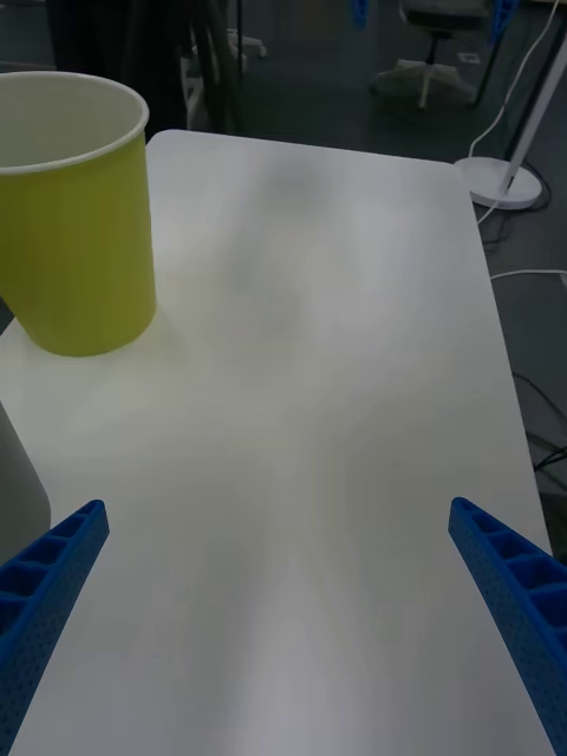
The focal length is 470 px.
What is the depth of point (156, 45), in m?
1.26
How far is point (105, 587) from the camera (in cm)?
37.4
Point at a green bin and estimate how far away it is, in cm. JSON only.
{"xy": [77, 225], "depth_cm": 39.6}
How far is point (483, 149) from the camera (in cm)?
265.4
